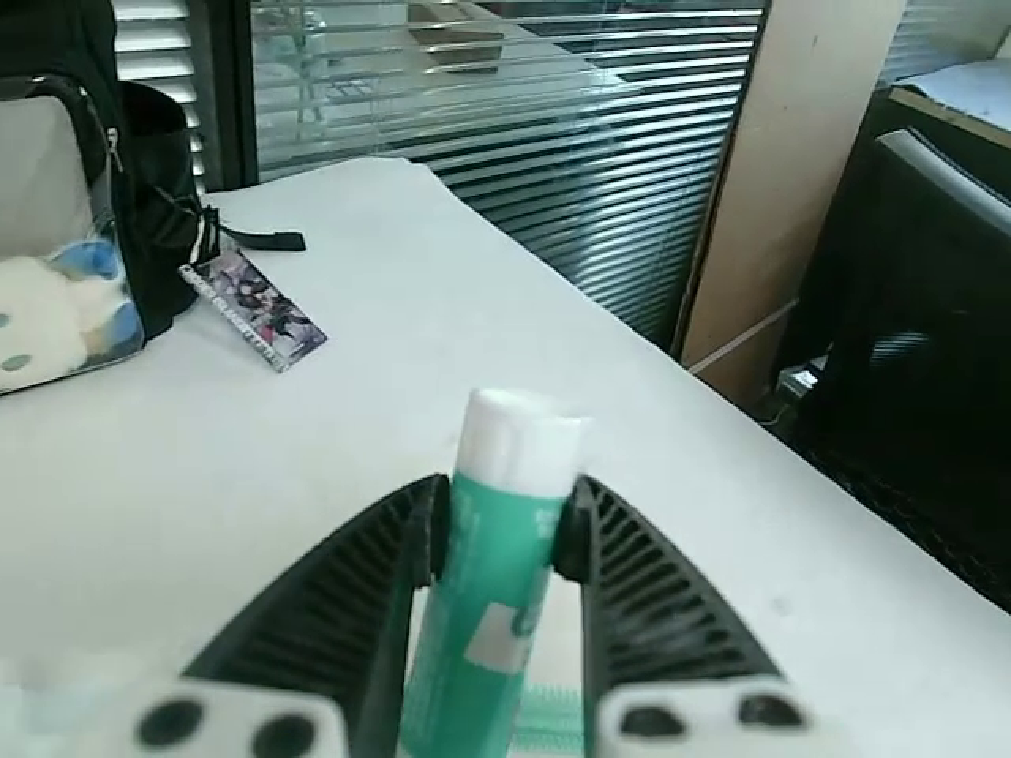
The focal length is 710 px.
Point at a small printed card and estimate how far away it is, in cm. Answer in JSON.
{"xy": [253, 307], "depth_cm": 50.0}
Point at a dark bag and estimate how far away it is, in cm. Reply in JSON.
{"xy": [157, 172], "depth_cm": 45.0}
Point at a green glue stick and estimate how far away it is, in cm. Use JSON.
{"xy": [482, 616], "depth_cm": 13.4}
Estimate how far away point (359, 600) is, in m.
0.099
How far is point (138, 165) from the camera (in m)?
0.436
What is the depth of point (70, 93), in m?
0.375
